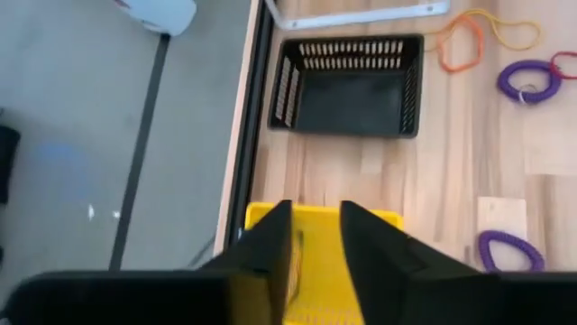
I'd like to know the distance between the purple coil @ (x=527, y=64) and the black basket @ (x=347, y=93).
Roughly 0.190 m.
Report the longest visible dimension of the black basket @ (x=347, y=93).
around 0.156 m
Looking at the picture, what's the actual width of the black basket @ (x=347, y=93)?
That'd be about 0.108 m.
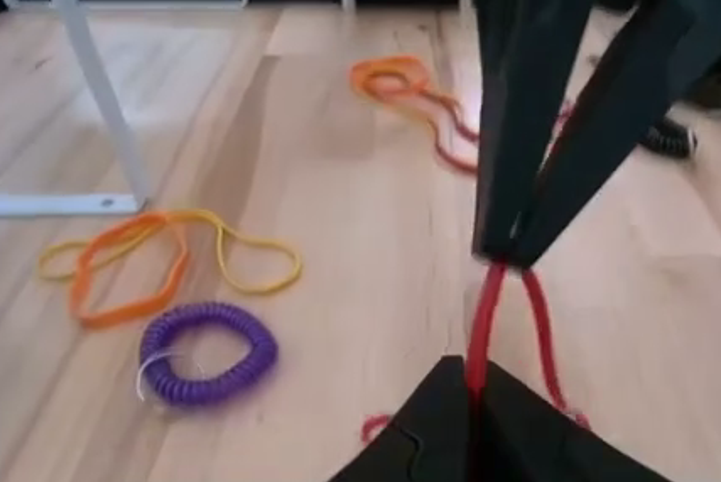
Looking at the picture, what's the actual width of the purple coil?
That'd be about 0.052 m.
